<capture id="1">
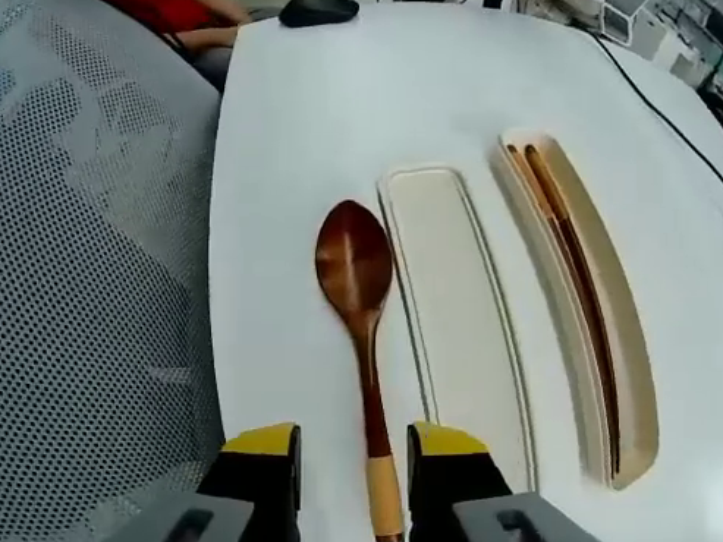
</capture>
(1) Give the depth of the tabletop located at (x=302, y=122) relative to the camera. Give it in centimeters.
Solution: 21.7
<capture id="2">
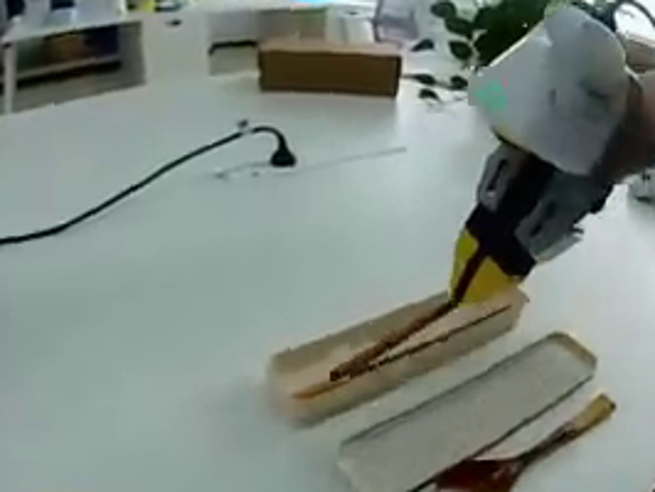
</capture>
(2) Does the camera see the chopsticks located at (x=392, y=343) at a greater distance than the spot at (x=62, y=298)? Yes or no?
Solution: no
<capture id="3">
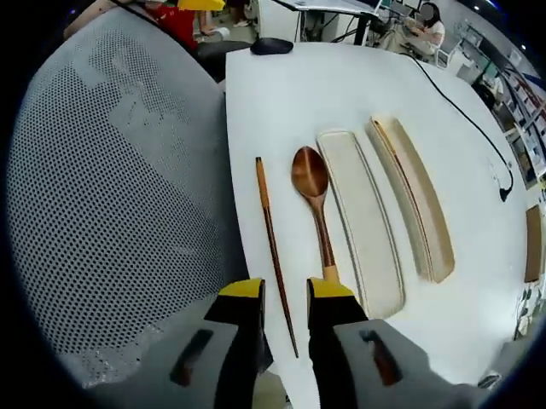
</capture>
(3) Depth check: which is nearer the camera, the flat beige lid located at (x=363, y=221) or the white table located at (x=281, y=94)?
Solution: flat beige lid
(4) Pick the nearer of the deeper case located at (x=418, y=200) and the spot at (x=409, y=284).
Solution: spot at (x=409, y=284)
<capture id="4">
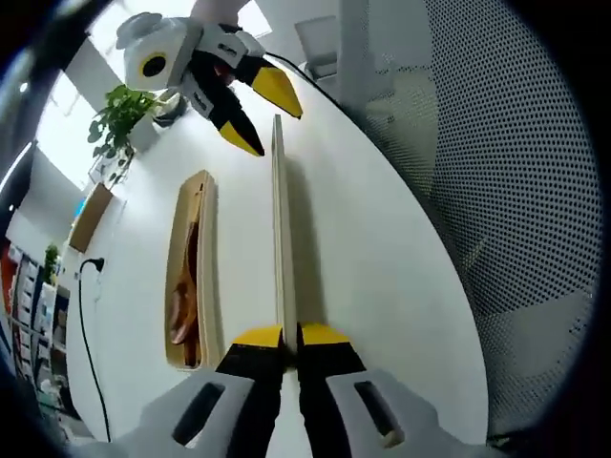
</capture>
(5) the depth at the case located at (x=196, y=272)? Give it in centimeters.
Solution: 17.6
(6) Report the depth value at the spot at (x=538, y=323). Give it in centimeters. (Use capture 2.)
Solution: 42.3
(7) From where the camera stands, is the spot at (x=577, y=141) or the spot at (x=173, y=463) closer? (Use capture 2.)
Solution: spot at (x=577, y=141)
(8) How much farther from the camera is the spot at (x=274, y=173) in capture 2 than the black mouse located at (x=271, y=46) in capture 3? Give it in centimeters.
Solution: 38.2
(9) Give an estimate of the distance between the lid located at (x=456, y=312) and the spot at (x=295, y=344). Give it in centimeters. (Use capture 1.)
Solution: 8.7
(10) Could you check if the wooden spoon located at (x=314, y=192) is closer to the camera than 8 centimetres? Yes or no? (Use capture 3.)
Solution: no
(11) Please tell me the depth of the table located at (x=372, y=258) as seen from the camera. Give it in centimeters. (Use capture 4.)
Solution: 14.3
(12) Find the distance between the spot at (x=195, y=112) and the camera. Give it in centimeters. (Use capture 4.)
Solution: 61.1
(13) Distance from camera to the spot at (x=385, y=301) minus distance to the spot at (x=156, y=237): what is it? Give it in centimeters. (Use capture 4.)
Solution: -13.6
